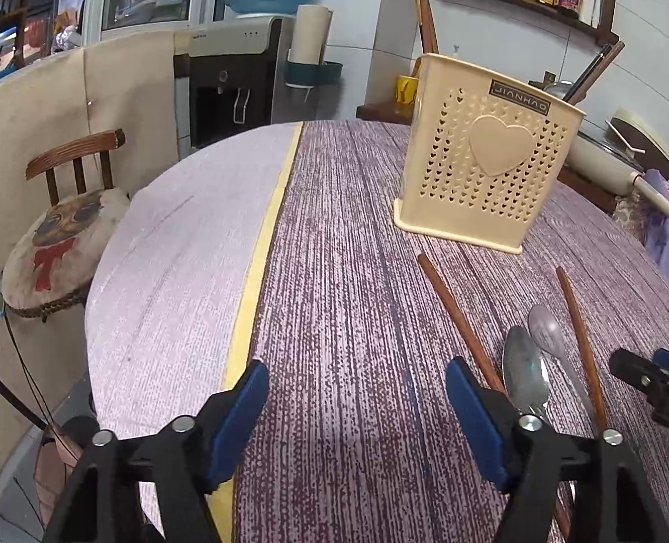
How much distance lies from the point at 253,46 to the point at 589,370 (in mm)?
860

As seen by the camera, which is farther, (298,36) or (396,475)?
(298,36)

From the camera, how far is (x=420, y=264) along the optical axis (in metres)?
0.231

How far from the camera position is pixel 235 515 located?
93mm

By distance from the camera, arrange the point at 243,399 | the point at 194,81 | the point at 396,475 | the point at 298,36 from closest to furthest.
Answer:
the point at 243,399, the point at 396,475, the point at 298,36, the point at 194,81

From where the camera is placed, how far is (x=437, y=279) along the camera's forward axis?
0.214 meters

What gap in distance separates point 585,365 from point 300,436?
0.198 metres

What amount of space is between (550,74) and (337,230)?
1.092 m

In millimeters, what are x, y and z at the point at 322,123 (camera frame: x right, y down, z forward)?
(-26, -284, 544)

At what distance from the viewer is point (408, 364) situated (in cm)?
16.2

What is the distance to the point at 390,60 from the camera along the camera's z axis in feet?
2.799

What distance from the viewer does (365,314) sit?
0.188m

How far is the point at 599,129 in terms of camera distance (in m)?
0.763

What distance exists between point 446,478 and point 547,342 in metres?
0.118

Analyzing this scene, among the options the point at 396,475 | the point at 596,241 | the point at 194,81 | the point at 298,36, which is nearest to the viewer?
the point at 396,475

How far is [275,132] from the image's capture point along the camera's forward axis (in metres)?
0.471

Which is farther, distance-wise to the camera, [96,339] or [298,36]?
[298,36]

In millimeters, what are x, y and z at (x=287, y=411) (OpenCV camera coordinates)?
(-23, 66, 135)

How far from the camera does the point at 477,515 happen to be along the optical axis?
95 millimetres

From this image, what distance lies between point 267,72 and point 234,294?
2.267 ft

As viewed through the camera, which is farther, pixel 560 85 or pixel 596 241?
pixel 596 241

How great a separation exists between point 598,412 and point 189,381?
0.245m

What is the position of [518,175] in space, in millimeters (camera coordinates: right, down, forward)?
(152, -82, 215)
